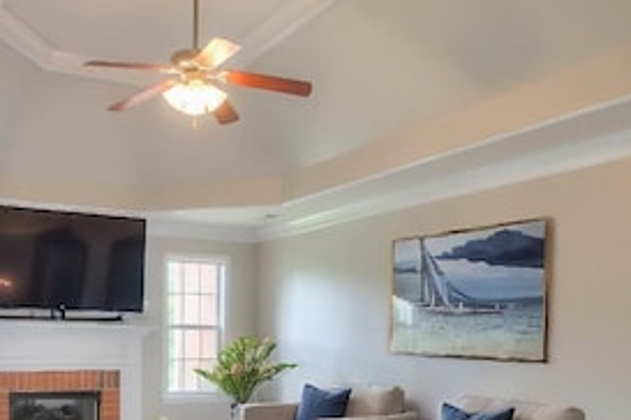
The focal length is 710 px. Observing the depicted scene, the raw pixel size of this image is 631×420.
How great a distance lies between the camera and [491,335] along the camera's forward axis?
16.2 ft

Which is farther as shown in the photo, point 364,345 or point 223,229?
point 223,229

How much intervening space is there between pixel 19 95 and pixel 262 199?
2230 millimetres

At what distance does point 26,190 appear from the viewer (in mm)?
6127

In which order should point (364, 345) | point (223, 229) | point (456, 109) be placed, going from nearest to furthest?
point (456, 109), point (364, 345), point (223, 229)

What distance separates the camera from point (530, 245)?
4.77 m

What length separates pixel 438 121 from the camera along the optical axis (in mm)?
4999

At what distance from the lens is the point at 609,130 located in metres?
4.27

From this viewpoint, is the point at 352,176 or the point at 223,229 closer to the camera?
the point at 352,176

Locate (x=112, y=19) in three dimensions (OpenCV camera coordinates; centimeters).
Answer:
(-131, -119, 464)

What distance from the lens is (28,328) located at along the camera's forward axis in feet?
20.2

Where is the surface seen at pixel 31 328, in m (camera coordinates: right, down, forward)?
(-2.59, 1.08, 6.18)

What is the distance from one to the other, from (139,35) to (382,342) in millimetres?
3025

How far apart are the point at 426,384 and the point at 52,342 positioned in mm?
3408

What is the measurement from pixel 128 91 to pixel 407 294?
274cm

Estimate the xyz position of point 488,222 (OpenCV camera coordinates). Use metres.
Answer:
(1.18, 0.12, 5.10)

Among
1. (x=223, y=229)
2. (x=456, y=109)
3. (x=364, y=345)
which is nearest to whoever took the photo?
(x=456, y=109)

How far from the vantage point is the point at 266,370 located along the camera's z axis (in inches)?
261

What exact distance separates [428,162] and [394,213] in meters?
1.01

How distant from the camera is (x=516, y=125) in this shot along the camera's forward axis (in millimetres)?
4390

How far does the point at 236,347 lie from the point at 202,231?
138 centimetres

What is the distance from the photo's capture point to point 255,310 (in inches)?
299
